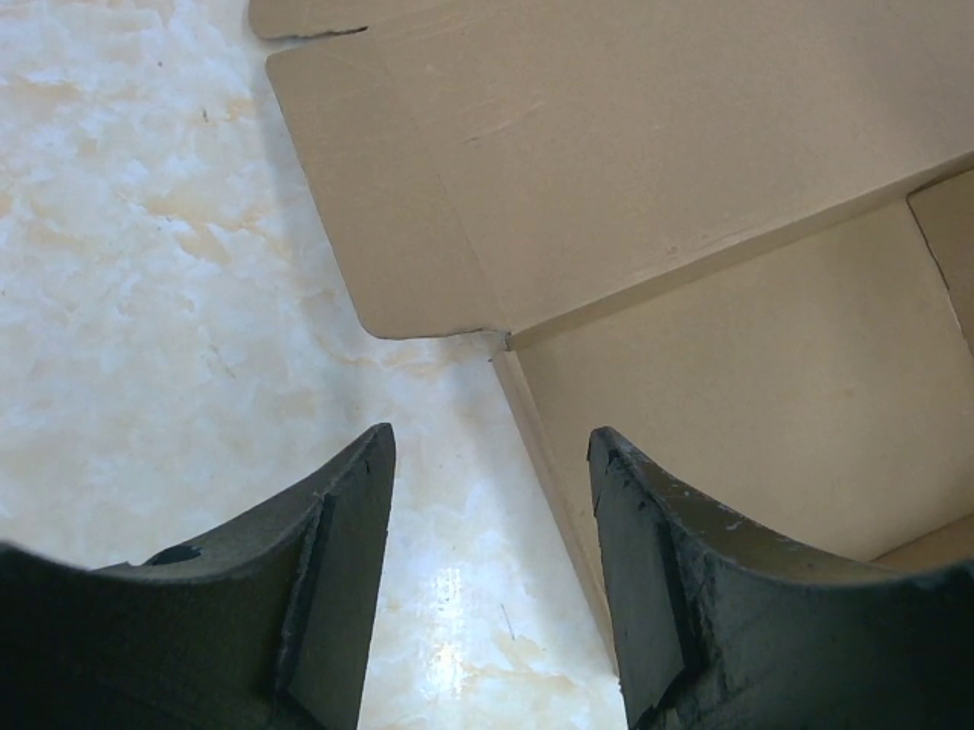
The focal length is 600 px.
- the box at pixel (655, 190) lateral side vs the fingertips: right
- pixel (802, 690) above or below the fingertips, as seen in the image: below
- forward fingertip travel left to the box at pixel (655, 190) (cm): 15.3
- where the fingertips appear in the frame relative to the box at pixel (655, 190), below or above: below
